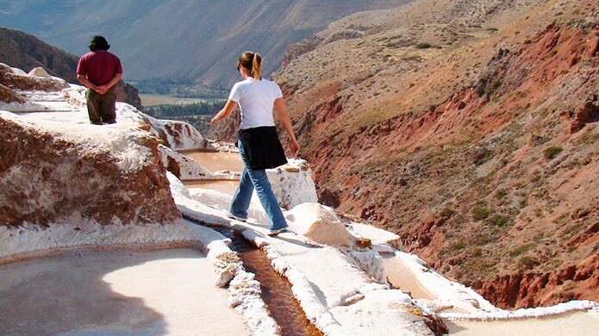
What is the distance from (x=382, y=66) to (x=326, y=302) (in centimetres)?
4874

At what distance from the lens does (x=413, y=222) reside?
2932 centimetres

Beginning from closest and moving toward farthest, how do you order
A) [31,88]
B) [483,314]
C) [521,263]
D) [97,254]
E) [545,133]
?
1. [97,254]
2. [483,314]
3. [31,88]
4. [521,263]
5. [545,133]

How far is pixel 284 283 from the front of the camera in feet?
19.4

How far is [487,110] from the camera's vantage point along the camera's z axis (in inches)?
1343

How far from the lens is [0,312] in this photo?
473cm

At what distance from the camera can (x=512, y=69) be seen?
115 ft

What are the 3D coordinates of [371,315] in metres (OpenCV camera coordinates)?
(0.52, 1.06, 5.18)

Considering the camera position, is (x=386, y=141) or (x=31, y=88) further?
(x=386, y=141)

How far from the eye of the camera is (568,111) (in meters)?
27.1

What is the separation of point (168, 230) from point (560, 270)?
48.3 ft

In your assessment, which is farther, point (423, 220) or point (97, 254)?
point (423, 220)

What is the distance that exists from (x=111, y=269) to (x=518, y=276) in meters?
16.2

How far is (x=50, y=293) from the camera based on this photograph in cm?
514

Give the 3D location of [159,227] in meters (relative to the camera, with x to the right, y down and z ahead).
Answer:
(-1.30, 0.55, 6.70)

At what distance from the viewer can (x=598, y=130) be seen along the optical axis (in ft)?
80.9

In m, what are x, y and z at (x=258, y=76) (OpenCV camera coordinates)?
(-0.39, -0.87, 6.83)

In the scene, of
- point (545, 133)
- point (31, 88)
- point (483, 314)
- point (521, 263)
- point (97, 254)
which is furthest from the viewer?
point (545, 133)

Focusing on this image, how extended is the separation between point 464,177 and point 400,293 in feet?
81.4

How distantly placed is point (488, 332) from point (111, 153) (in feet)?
14.1

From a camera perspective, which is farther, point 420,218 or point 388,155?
point 388,155

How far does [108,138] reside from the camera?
6.80 meters

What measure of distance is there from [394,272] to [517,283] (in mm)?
10190
